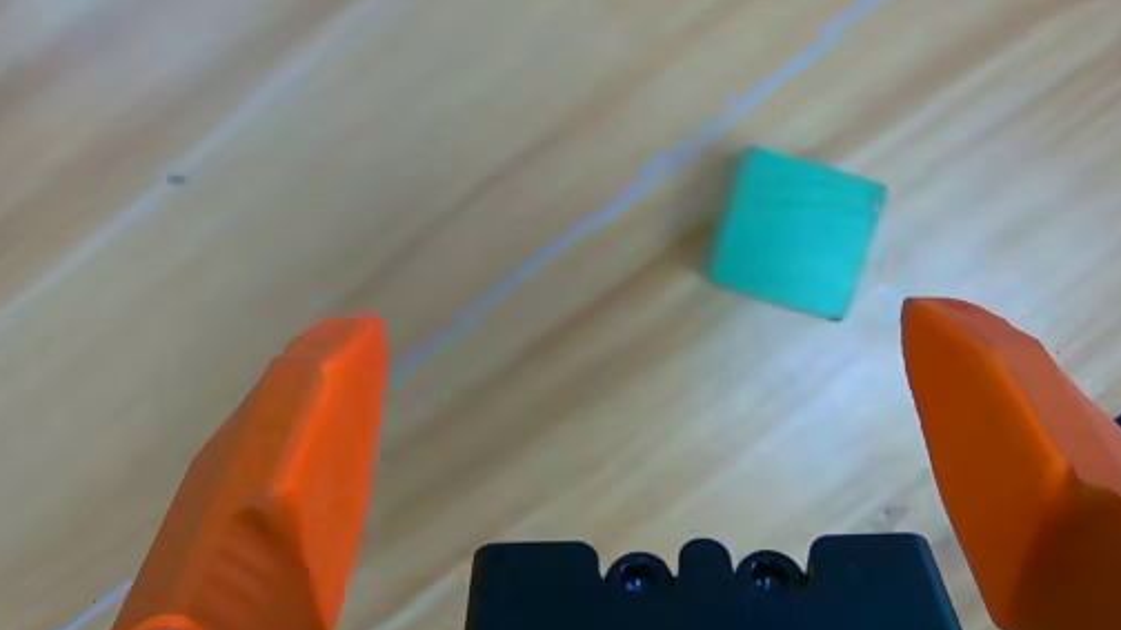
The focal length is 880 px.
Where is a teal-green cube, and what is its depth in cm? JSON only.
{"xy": [799, 217], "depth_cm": 24.2}
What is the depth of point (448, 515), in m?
0.298
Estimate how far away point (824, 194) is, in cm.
24.1
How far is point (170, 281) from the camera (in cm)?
29.7
